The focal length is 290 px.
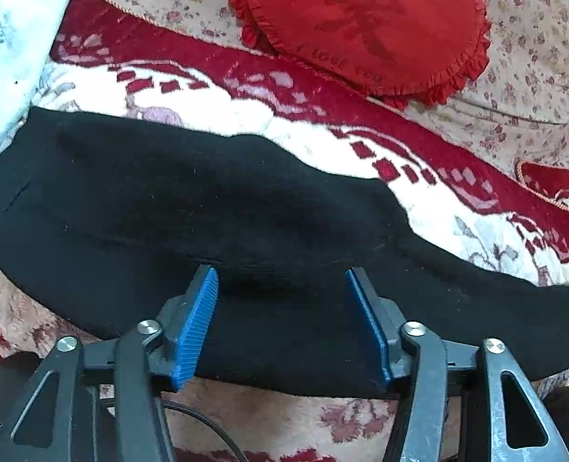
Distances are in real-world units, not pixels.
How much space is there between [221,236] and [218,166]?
0.04 m

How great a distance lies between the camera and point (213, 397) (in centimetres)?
15.5

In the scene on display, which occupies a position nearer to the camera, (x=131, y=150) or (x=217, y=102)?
(x=131, y=150)

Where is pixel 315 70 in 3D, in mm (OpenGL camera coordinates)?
(47, 237, -379)

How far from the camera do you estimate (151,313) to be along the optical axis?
0.425 feet

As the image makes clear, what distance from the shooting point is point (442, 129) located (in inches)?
18.48

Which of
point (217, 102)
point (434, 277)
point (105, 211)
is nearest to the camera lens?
point (105, 211)

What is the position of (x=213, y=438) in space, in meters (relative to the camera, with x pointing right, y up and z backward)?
(-0.049, -0.148, -0.161)

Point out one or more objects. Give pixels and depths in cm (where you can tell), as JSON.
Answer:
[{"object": "floral sheet", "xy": [517, 54]}, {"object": "red heart-shaped pillow", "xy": [363, 7], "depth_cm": 28.4}]

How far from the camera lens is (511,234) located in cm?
29.1

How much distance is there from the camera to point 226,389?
158mm

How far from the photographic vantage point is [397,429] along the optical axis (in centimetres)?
5.1

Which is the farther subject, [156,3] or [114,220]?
[156,3]

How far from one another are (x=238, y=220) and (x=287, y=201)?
0.03 metres

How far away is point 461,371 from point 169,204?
16.2 centimetres

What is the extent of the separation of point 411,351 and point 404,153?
0.26m

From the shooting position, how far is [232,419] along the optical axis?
0.515 feet

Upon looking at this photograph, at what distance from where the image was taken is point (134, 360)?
64 mm
